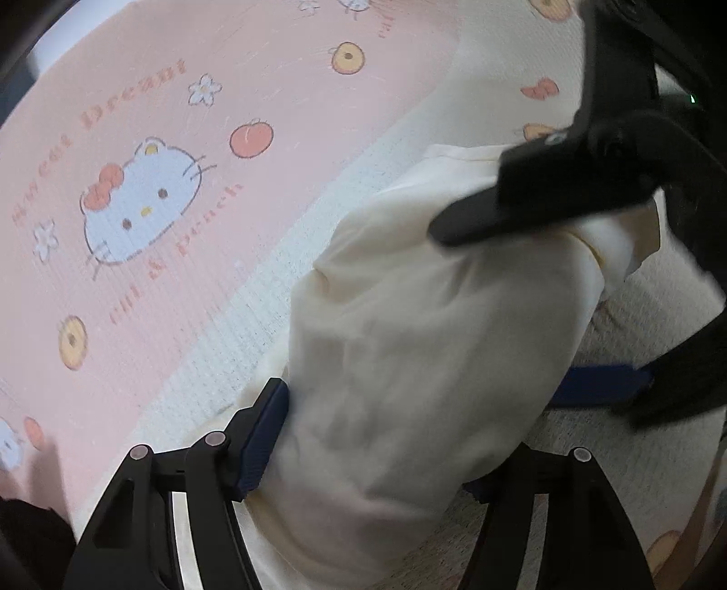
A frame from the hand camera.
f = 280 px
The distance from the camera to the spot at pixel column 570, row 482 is 46 millimeters.
